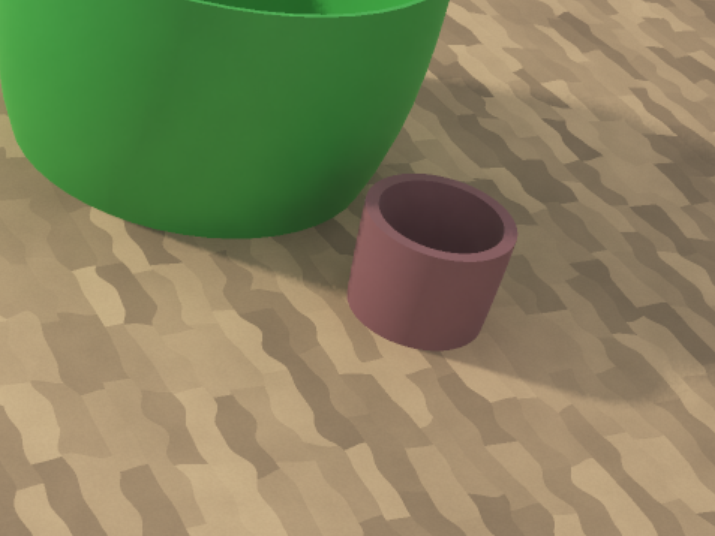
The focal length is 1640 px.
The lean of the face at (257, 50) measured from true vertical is 1°.
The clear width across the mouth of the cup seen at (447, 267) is 0.041m.
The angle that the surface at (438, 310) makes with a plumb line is 3°.
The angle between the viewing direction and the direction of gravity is 57°.
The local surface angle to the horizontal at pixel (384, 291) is 87°.
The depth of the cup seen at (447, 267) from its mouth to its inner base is 0.034m.
